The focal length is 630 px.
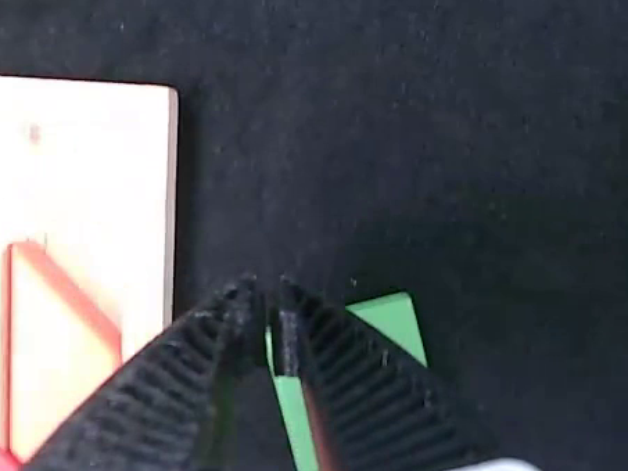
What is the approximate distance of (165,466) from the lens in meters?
0.084

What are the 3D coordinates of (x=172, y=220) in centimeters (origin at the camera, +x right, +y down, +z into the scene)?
(-3.3, -0.3, 14.9)

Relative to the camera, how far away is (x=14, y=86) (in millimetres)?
144

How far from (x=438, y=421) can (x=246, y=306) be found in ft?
0.143

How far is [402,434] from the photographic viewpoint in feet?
0.300

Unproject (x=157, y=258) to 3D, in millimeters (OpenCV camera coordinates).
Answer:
(-36, 5, 146)

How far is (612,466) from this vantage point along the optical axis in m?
0.161

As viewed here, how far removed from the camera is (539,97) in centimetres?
15.0

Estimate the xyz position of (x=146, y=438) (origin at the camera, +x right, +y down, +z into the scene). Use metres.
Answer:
(-0.023, 0.028, 0.089)

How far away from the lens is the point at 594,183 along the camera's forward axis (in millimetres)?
153

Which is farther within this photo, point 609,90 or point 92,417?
point 609,90

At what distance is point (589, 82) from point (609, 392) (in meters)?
0.077

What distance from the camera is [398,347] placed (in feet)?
0.360

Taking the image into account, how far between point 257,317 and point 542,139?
8.2cm

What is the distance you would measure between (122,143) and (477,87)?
0.085 meters

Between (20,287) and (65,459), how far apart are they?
70 millimetres

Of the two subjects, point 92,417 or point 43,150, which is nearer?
point 92,417

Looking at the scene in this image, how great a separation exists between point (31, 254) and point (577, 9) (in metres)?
0.140

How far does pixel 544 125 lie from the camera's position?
151 millimetres

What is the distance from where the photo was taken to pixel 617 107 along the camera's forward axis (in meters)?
0.151
